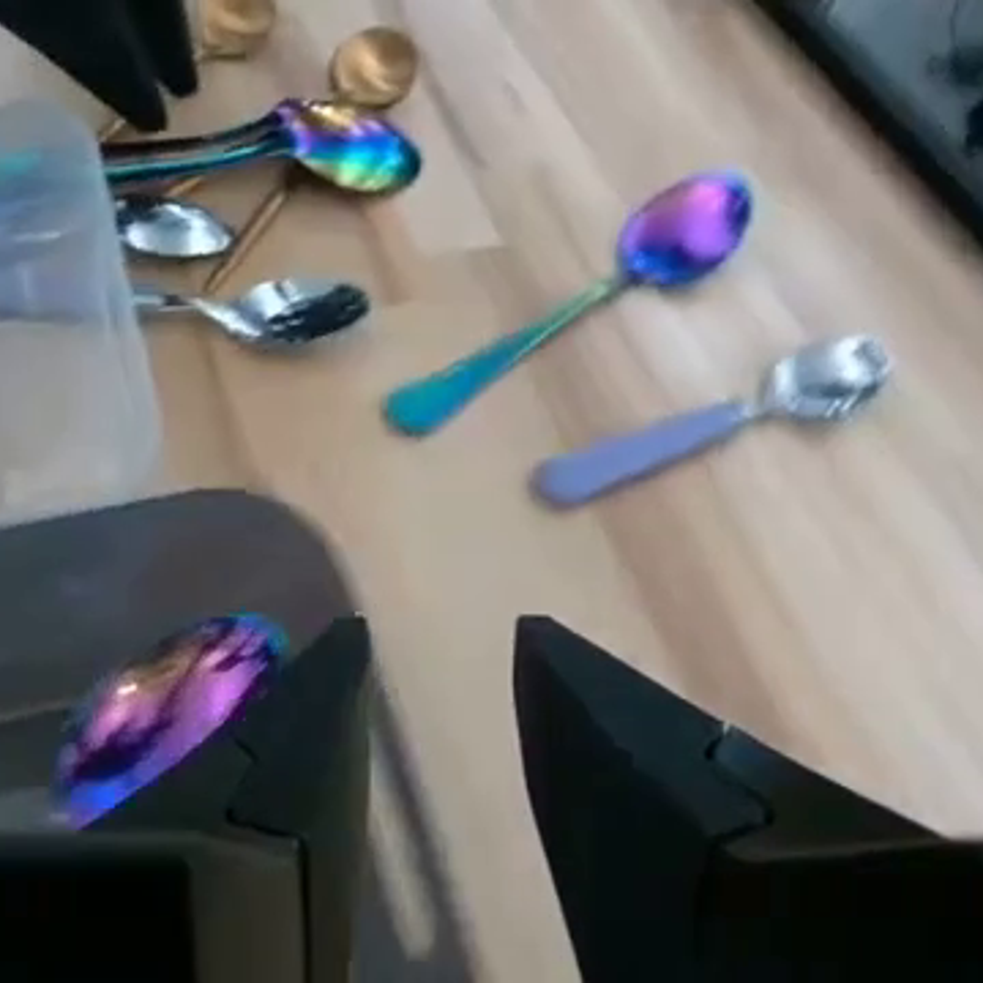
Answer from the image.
If the image were flipped only top to bottom, which side of the lavender handle seen at (585, 473) would the teal handle seen at (427, 400) be on, left or right?
left
To make the teal handle seen at (427, 400) bump the lavender handle seen at (585, 473) by a sideways shove, should the shove go rightward or leftward, as the camera sees it?
rightward
